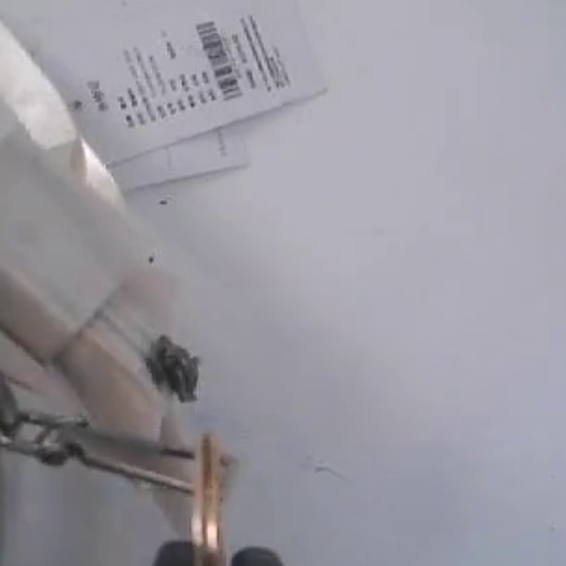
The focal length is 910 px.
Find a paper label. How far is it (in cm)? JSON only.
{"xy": [151, 78], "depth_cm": 34.0}
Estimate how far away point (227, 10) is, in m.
0.350
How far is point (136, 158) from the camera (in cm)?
33.8
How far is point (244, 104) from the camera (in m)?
0.351
